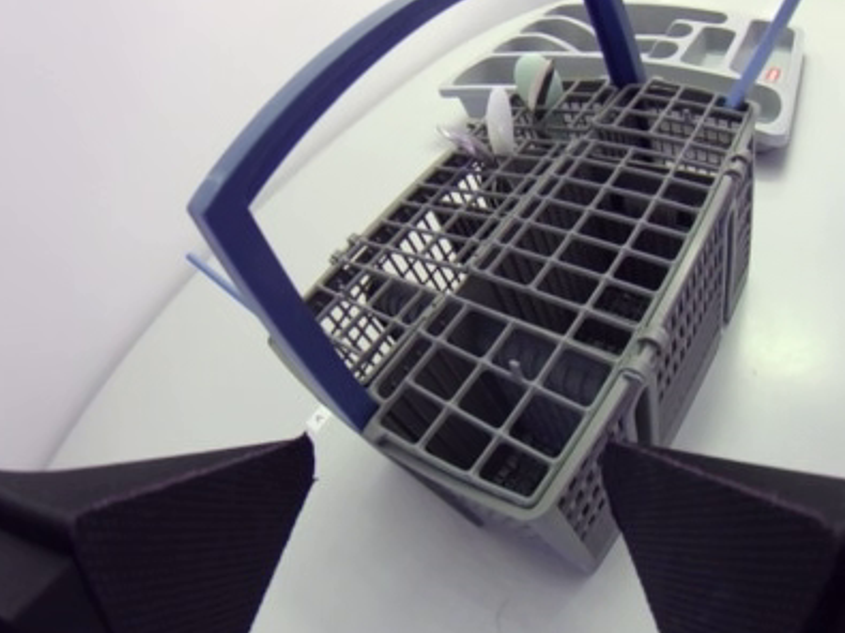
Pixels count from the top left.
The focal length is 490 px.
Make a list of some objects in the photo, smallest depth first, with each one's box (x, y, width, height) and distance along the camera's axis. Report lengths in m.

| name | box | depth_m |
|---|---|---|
| gray dishwasher cutlery basket | [190, 79, 567, 492] | 0.158 |
| gray cutlery tray | [441, 2, 363, 148] | 0.433 |

